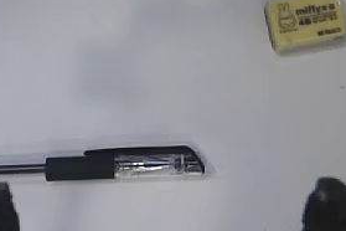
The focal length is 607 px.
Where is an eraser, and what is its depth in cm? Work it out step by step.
Location: (306, 19)
Opposite edges: (267, 29), (345, 14)
Size in pixels = √((345 - 267)² + (29 - 14)²) = 79 px
Physical size ≈ 3.5 cm
Depth = focal length × physical size / size in pixels = 607 × 3.5 / 79 = 26.9 cm
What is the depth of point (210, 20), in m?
0.285
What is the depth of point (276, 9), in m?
0.274
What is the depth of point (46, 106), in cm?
27.6
